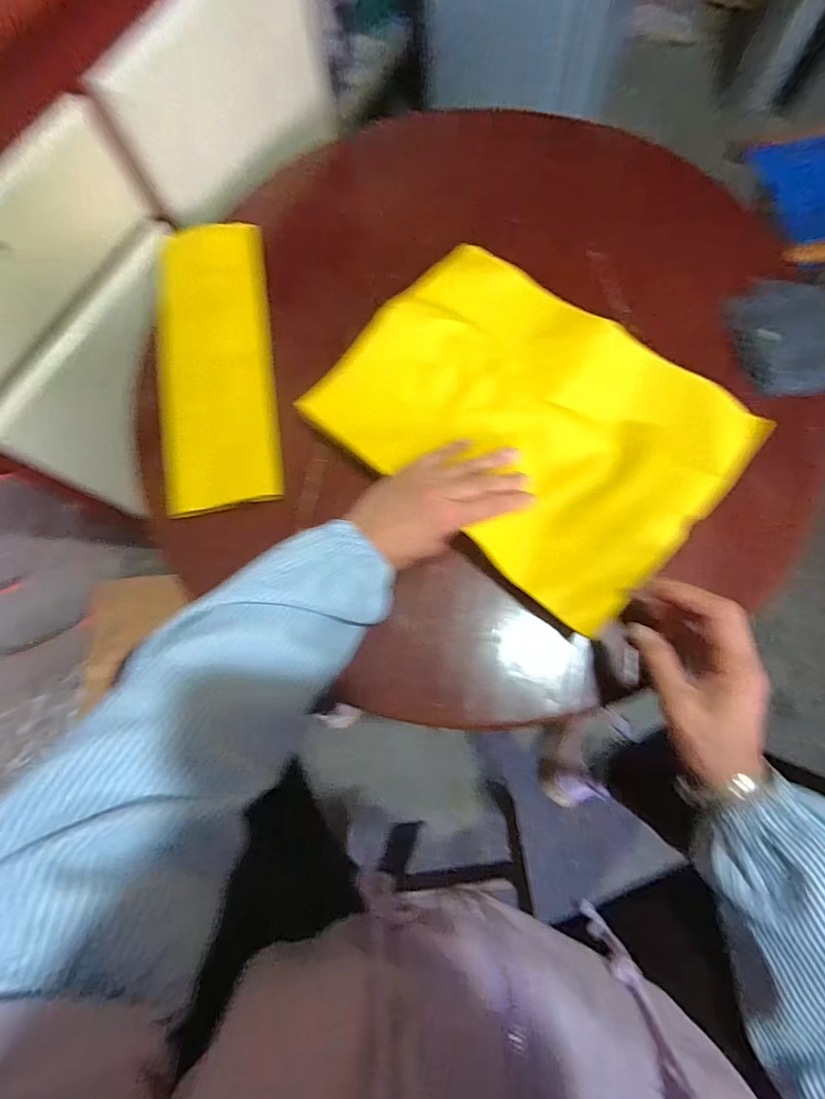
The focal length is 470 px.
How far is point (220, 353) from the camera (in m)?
0.498
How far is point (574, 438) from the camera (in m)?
0.419
